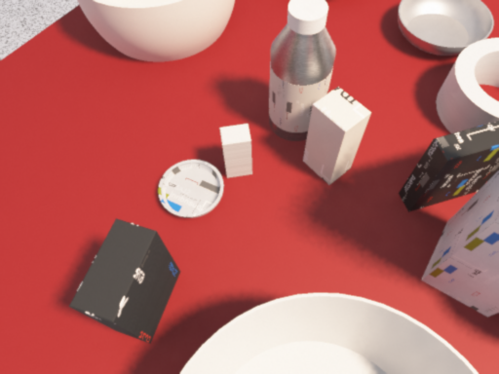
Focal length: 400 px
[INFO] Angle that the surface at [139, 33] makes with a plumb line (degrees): 5
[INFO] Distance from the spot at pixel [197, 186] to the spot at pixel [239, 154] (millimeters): 57
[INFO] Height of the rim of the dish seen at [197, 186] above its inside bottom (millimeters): 8
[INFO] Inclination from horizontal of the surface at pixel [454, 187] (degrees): 90
